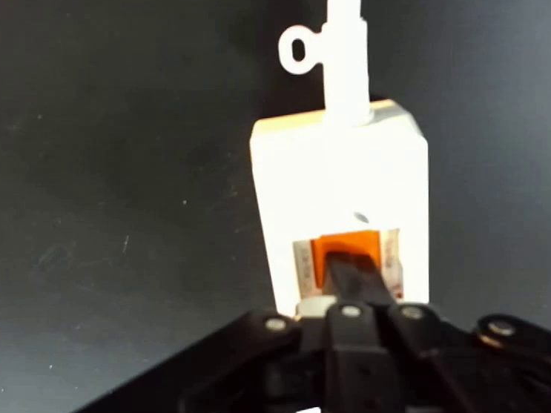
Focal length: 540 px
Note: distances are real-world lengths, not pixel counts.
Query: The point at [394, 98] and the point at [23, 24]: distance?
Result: It's about 12 centimetres.
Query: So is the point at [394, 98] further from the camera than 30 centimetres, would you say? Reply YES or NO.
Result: NO.
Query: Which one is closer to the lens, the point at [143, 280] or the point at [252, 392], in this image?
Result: That's the point at [252, 392].
